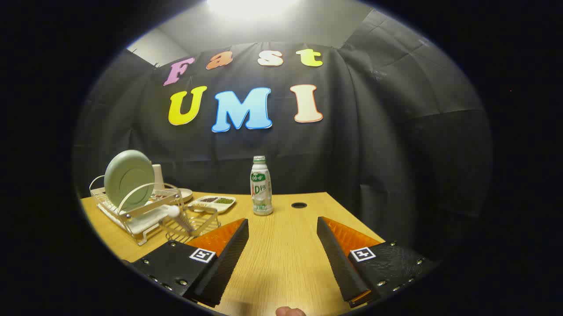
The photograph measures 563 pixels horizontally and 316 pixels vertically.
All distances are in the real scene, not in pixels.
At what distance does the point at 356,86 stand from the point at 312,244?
958 millimetres

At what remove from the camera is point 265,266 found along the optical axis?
17.0 cm

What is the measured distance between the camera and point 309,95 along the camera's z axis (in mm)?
753

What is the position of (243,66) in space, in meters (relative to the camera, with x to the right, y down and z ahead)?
(-0.290, -0.764, 0.729)

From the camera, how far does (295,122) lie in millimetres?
753

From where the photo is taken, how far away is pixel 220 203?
0.453 m

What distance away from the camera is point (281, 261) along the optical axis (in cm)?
18.5

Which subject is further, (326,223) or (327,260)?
(327,260)

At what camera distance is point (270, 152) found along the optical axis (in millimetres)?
747

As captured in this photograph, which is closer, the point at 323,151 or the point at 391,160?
the point at 391,160

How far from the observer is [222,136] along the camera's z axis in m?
0.730

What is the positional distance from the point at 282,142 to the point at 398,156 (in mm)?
593

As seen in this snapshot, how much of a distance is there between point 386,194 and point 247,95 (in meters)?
0.962

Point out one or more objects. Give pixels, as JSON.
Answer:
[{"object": "dish rack", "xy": [131, 210]}, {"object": "plate", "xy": [128, 177]}]

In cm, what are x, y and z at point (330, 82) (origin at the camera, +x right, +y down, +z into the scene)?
(29.0, -59.6, 75.2)

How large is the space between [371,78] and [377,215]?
0.884 meters

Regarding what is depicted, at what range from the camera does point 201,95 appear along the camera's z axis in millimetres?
709
